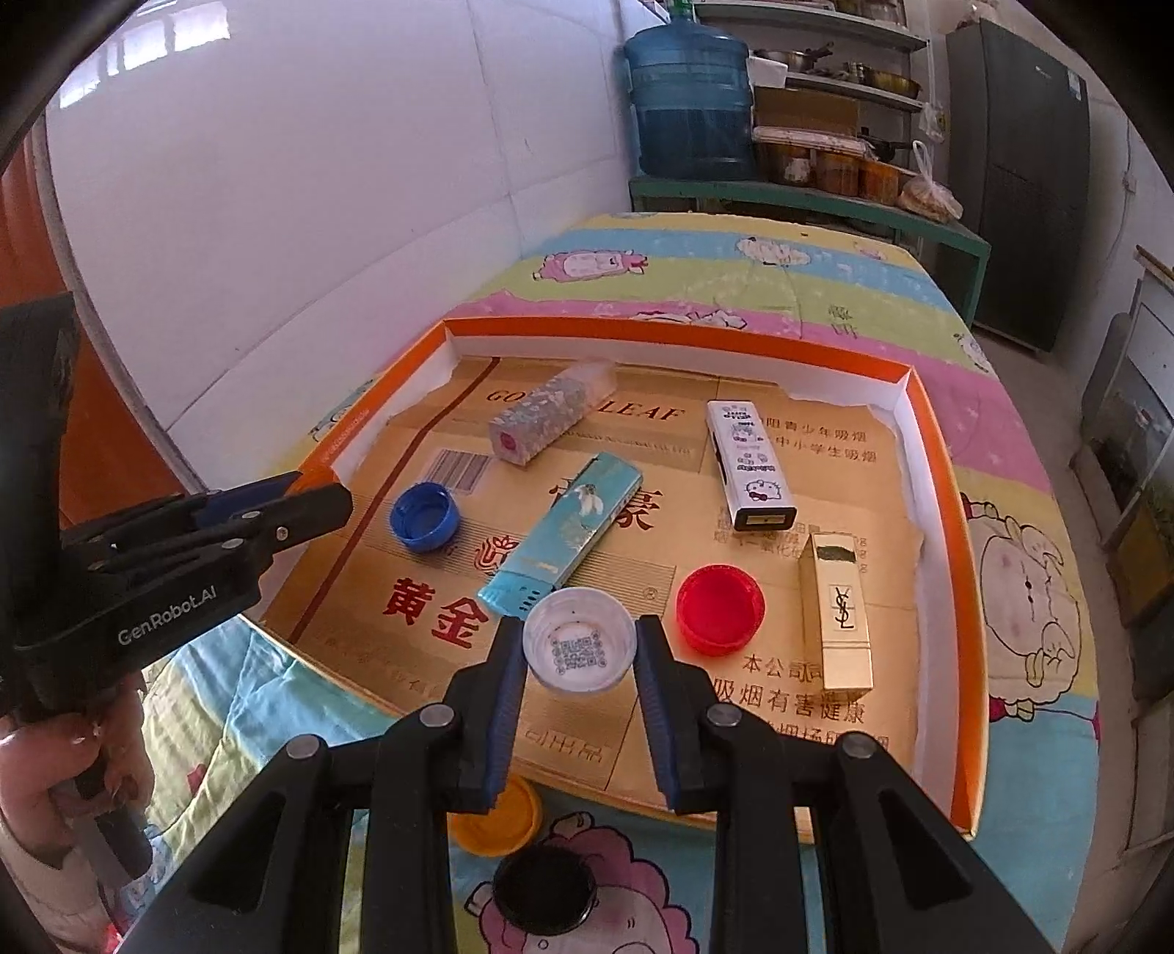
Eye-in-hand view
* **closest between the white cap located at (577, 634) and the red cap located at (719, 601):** the white cap
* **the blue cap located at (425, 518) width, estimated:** 3.0 cm
